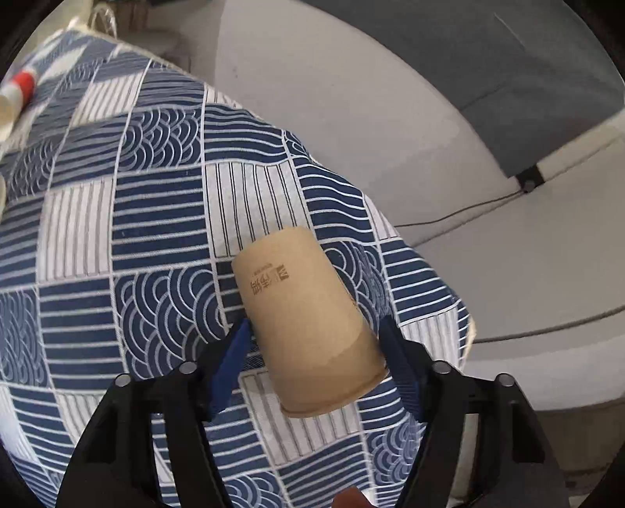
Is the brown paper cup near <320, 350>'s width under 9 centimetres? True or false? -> True
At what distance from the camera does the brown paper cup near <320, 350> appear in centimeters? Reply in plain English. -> Measured from the camera, the brown paper cup near <320, 350> is 9.7 centimetres away.
